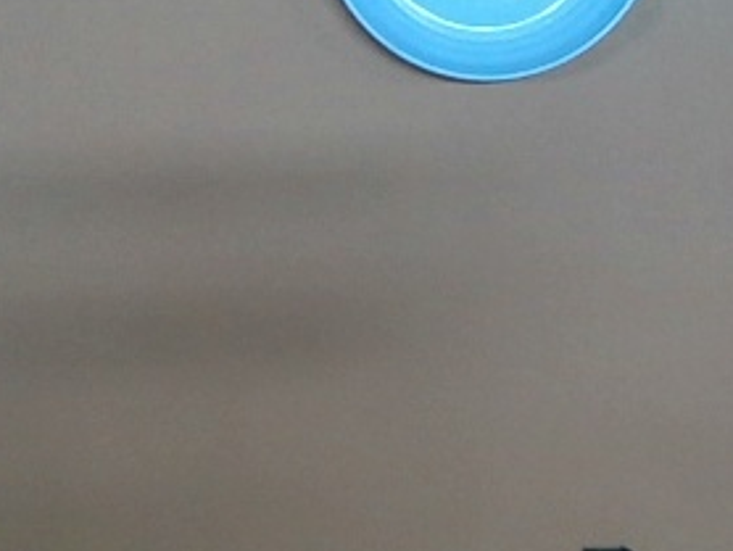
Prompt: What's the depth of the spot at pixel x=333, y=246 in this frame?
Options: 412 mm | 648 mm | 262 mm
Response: 648 mm

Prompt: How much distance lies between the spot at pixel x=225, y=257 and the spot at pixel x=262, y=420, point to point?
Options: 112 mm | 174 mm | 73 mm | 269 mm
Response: 112 mm

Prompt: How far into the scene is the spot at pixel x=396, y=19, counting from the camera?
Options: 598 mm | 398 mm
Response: 598 mm

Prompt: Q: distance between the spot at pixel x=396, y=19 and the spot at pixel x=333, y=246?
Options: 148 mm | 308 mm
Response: 148 mm

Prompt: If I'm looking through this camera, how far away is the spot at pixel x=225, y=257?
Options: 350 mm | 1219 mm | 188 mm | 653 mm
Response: 653 mm

